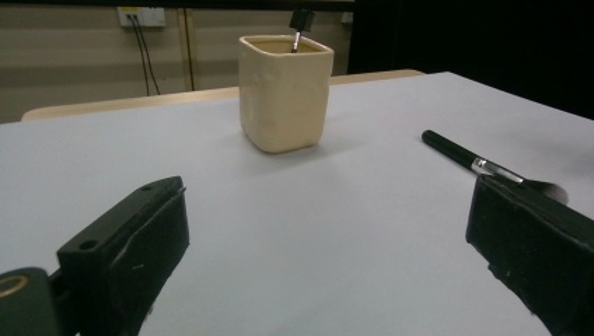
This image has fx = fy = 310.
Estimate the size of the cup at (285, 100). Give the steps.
Physical size: about 13.4 cm
Endpoints: (285, 35), (285, 150)
Size in pixels = 150 - 35 = 115 px
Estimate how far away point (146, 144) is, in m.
0.332
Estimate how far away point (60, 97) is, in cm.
120.9
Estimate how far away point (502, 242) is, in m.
0.079
